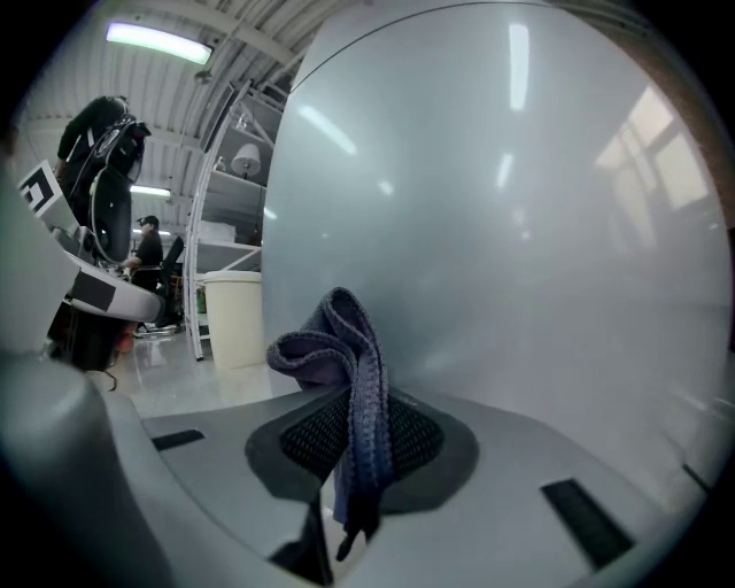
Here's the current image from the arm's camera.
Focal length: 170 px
what is distance of the spot at (x=234, y=200) to the camera
1) 296.7 cm
2) 168.2 cm
3) 95.4 cm
3) 95.4 cm
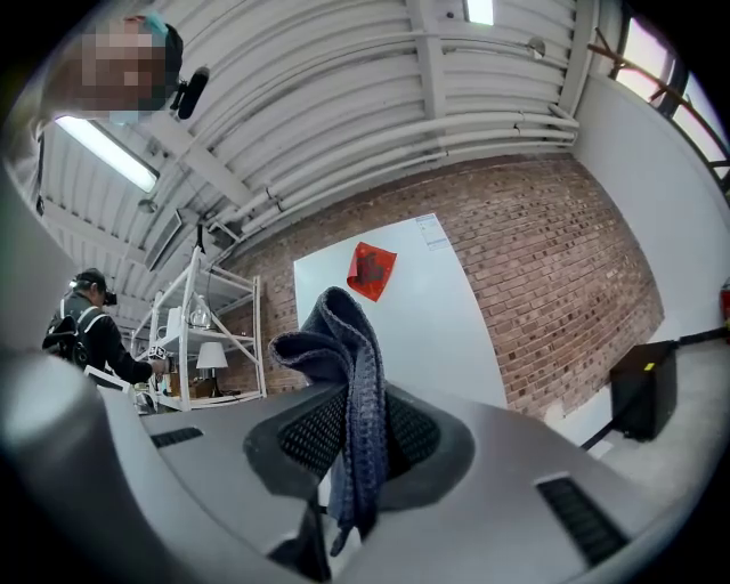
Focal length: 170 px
what is distance of the mini fridge at (x=422, y=315) to the camera
1) 135.2 cm
2) 43.3 cm
3) 24.5 cm
4) 76.5 cm
2) 43.3 cm
